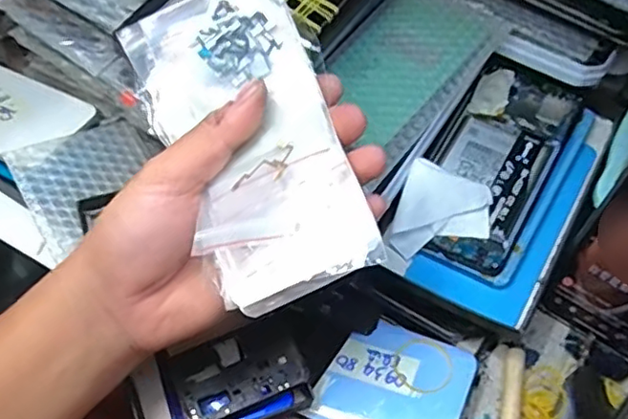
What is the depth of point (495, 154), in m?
0.397
